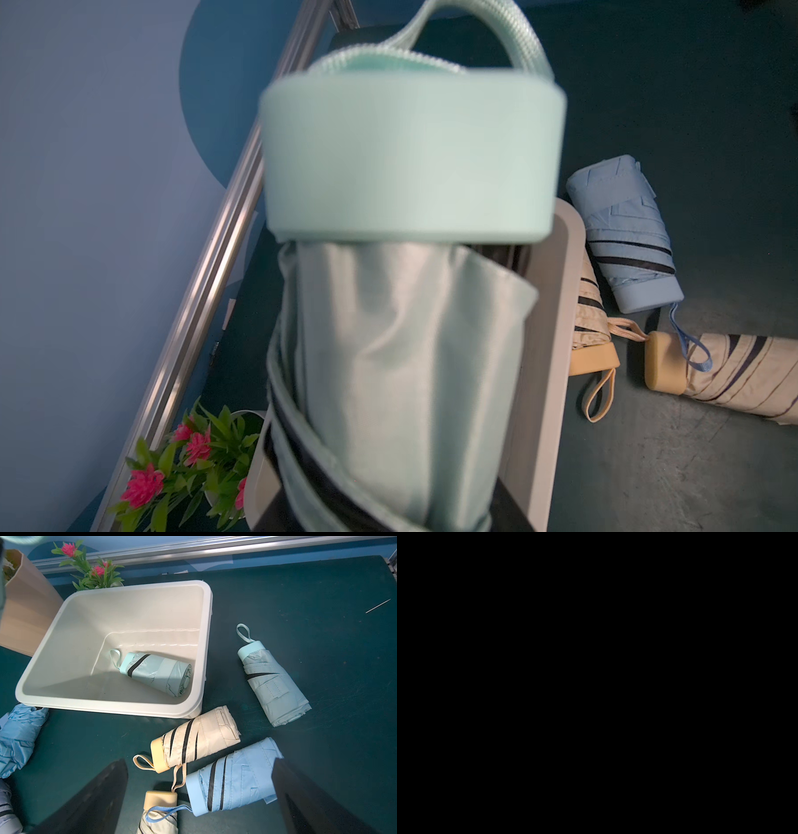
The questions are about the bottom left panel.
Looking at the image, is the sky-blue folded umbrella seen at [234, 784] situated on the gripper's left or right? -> Right
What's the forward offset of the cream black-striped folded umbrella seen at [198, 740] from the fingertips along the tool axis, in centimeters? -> Around 15.1 centimeters
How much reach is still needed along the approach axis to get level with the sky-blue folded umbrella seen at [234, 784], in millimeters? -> Around 102 millimeters
